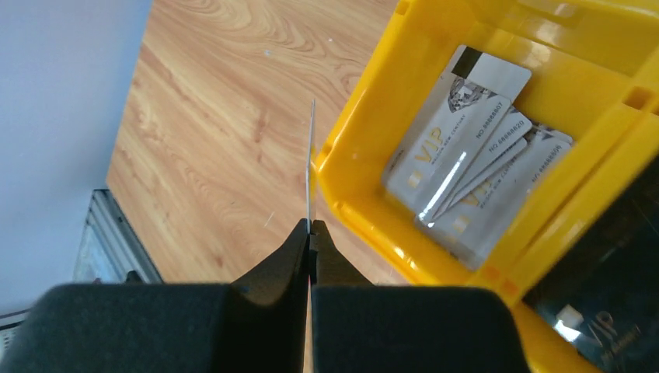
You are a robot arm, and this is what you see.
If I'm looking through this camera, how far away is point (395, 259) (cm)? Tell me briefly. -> It's 21.7 centimeters away.
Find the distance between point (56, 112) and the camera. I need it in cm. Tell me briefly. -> I'd estimate 52.4 centimeters.
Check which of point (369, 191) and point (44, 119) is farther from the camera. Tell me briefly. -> Point (44, 119), I'd say.
